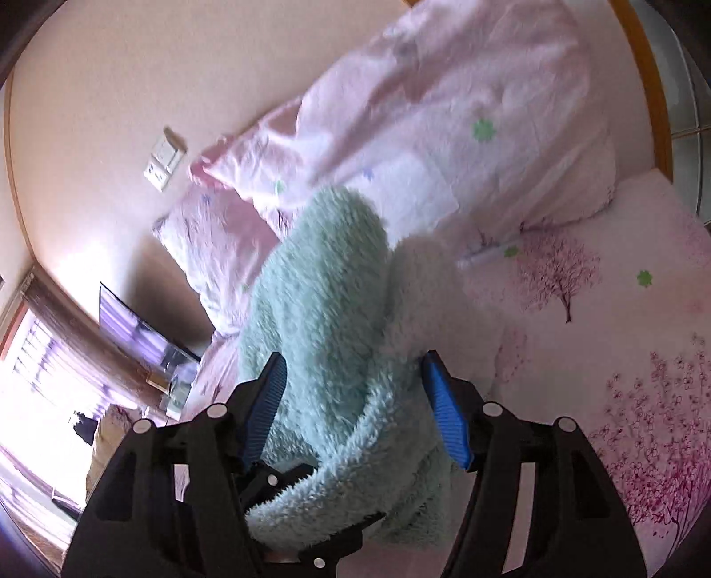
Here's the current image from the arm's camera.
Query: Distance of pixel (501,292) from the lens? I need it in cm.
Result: Maybe 27.8 centimeters.
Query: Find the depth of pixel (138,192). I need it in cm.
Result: Looks like 53.2 centimeters.
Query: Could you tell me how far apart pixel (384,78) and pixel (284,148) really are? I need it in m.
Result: Around 0.150 meters.
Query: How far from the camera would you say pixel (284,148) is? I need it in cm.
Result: That's 29.3 centimeters.
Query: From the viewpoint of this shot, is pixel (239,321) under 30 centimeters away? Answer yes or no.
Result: No.
